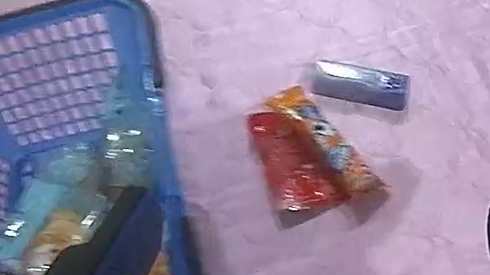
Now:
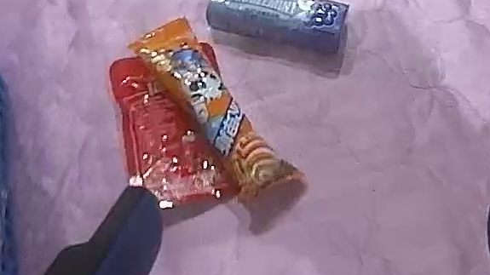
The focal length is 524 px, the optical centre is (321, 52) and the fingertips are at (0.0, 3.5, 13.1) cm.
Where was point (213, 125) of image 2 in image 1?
[331, 153]
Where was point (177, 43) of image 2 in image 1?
[299, 102]
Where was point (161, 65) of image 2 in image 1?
[292, 116]
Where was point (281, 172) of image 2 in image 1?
[375, 184]
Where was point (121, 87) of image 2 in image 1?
[256, 132]
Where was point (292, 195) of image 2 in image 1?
[381, 200]
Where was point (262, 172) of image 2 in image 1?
[364, 183]
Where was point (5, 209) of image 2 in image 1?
[172, 219]
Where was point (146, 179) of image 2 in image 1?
[280, 193]
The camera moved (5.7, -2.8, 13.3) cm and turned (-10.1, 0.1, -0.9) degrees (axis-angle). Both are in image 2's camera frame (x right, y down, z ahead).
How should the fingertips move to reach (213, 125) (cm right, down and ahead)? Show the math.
Match in image 1: (331, 153)
Lens distortion: small
Corrected for the turn = (331, 153) rotated by (10.1, -0.1, 0.9) degrees = (329, 60)
Parallax in x = 329 - 213 = 116 px
Pixels from centre = 329 - 321 = 8 px
Depth = (focal length * move right - pixels from centre * move ahead) / parallax = (524 * 5.7 - 8 * 13.3) / 116 = (2986.8 - 106.4) / 116 = 2880.4 / 116 = 24.8 cm
Right of the camera = (x - centre x) * depth / focal length = (213 - 321) * 24.8 / 524 = -5.1 cm
Down from the camera = (y - centre y) * depth / focal length = (125 - 52) * 24.8 / 524 = 3.5 cm
From the fingertips = (right, down, depth) - fingertips = (-5.1, 3.5, 24.8) - (0.0, 3.5, 13.1) = (-5.1, 0.0, 11.7) cm
Between the fingers? no
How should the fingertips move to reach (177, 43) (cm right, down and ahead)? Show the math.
Match in image 1: (299, 102)
Lens distortion: small
Corrected for the turn = (299, 102) rotated by (10.1, -0.1, 0.9) degrees = (298, 9)
Parallax in x = 298 - 177 = 121 px
Pixels from centre = 298 - 321 = -23 px
Depth = (focal length * move right - pixels from centre * move ahead) / parallax = (524 * 5.7 - (-23) * 13.3) / 121 = (2986.8 - (-305.9)) / 121 = 3292.7 / 121 = 27.2 cm
Right of the camera: about -7.7 cm
Down from the camera: about -0.5 cm
From the fingertips = (right, down, depth) - fingertips = (-7.7, -0.5, 27.2) - (0.0, 3.5, 13.1) = (-7.7, -4.0, 14.1) cm
Between the fingers? no
